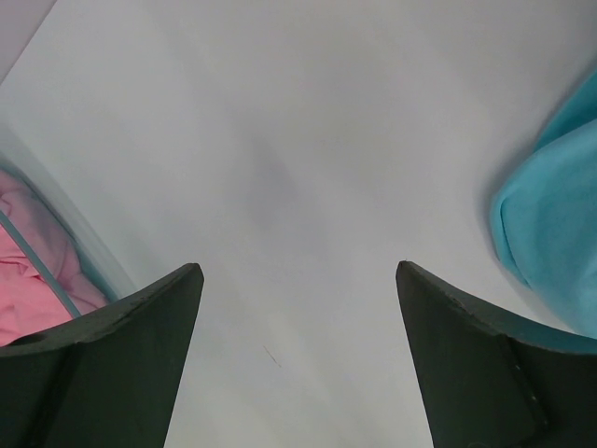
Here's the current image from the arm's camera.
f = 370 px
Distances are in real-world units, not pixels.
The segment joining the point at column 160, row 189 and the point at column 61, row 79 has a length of 14.8 cm.
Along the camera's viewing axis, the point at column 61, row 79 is 35.0 cm out.
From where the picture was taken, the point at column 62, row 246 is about 36.5 cm away.
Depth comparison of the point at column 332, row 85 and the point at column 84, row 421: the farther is the point at column 332, row 85.
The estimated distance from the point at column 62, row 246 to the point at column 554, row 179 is 43.0 cm.
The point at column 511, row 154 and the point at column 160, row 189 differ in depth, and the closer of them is the point at column 511, row 154.
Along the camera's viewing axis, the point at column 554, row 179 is 23.6 cm out.
